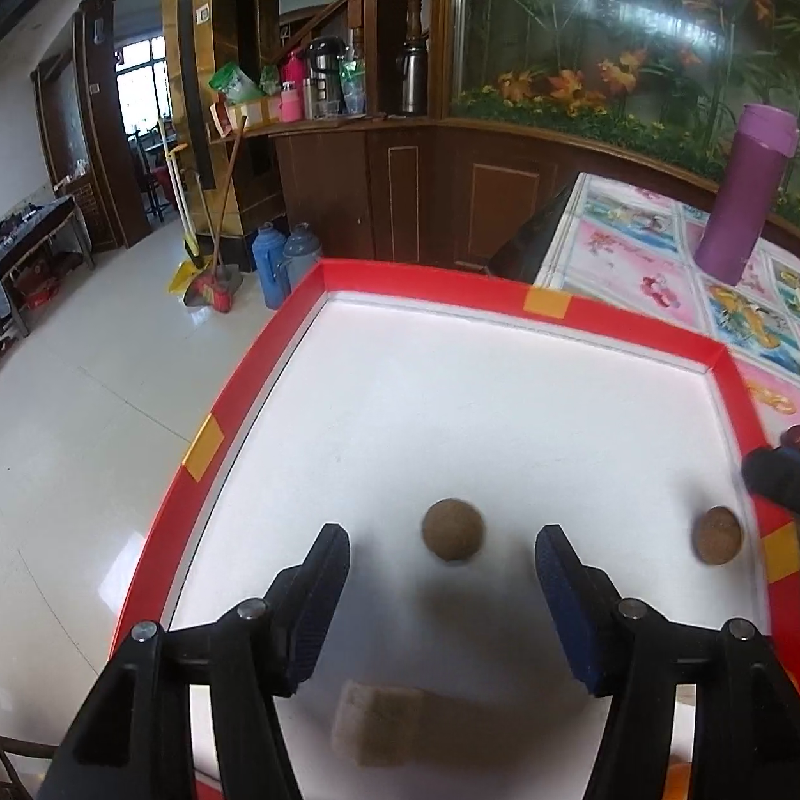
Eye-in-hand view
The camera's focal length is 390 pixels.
<question>Quick one: is the round brown fruit under 60 millimetres wide?</question>
<answer>Yes</answer>
<question>From the tan chunk at (383, 726), how far is the round brown fruit at (453, 538)?</question>
<answer>70 millimetres</answer>
